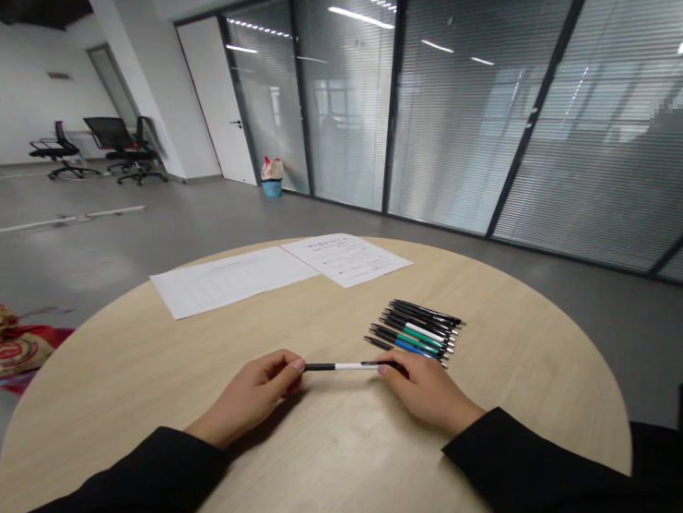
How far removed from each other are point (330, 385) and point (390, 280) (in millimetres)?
339

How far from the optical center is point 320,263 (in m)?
0.729

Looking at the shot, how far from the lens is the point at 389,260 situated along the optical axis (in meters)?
0.736

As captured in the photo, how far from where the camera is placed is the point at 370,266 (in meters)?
0.708

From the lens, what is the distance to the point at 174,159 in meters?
5.296

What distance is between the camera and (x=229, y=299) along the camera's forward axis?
583mm

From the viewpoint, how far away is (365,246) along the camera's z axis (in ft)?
2.667

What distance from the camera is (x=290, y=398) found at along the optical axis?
36.8cm

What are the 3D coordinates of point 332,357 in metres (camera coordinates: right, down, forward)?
(-0.012, 0.202, 0.431)

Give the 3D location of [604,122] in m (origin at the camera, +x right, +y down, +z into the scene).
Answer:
(6.728, -4.523, 7.324)

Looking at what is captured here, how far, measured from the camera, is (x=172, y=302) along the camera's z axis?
1.893 ft

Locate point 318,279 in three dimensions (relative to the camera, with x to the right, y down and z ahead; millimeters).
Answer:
(-47, 70, 654)

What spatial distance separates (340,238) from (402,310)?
41.2 centimetres

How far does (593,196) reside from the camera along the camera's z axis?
9.546ft

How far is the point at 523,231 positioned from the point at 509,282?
88.71 inches
